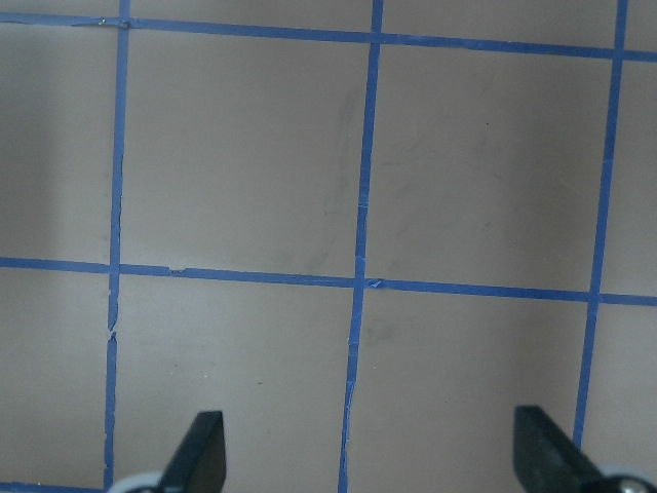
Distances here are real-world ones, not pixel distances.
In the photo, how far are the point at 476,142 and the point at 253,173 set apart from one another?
0.22 m

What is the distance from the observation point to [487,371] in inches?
19.06

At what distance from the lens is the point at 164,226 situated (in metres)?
0.47

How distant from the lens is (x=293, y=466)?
0.49 metres

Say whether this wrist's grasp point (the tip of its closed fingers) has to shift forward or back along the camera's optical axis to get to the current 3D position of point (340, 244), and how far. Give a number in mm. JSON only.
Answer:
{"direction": "forward", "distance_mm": 311}

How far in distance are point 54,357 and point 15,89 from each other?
0.27 m

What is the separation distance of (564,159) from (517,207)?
64mm

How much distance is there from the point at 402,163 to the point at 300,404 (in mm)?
263

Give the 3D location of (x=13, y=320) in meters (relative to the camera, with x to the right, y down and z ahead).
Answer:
(-0.317, 0.073, 0.477)

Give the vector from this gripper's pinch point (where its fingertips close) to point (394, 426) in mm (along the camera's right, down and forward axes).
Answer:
(54, 126, 329)

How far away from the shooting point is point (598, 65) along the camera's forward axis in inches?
17.96

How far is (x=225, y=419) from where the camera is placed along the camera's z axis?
488mm

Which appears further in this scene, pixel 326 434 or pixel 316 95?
pixel 326 434

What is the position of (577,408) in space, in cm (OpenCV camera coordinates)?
(25.4, 16.4, 48.8)

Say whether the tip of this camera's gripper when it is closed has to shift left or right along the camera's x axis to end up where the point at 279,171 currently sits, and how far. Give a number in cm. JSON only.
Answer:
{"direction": "left", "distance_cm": 6.1}

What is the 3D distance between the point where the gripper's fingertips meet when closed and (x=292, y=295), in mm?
320

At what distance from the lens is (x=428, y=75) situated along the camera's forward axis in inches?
17.99

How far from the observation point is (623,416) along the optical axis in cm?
48.9

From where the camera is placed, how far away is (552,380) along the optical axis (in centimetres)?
48.5

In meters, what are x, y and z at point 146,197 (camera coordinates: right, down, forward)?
(-0.180, -0.049, 0.467)

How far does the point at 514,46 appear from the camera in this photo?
45.5 cm

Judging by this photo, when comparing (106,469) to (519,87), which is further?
(106,469)

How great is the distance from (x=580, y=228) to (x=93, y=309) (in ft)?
1.61

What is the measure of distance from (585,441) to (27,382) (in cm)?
57.6

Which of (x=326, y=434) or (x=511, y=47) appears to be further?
(x=326, y=434)
